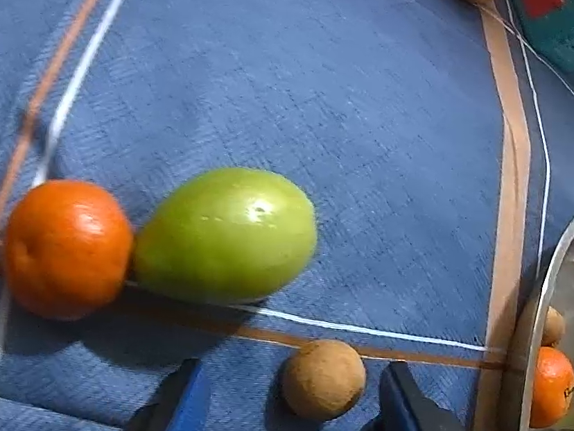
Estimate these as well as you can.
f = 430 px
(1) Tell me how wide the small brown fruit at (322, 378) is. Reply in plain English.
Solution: From the image, the width of the small brown fruit at (322, 378) is estimated at 0.027 metres.
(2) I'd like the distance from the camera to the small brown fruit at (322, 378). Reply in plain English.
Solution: Seen from the camera, the small brown fruit at (322, 378) lies at a depth of 0.123 metres.
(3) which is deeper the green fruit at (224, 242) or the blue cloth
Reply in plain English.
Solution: From the camera's viewpoint, the farther of the green fruit at (224, 242) and the blue cloth is the blue cloth.
